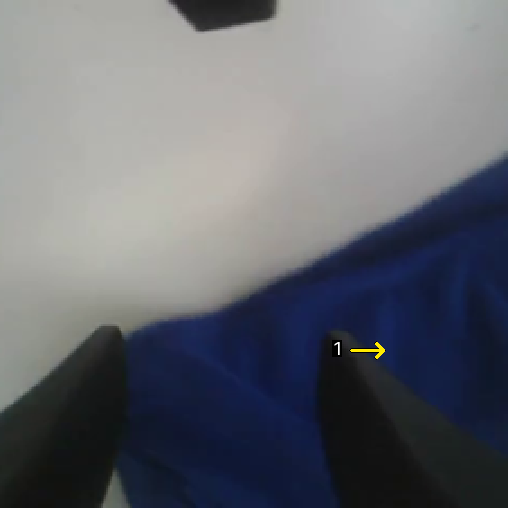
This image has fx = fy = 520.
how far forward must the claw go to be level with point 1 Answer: 10.2 cm
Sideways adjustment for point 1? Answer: Right 7.5 cm
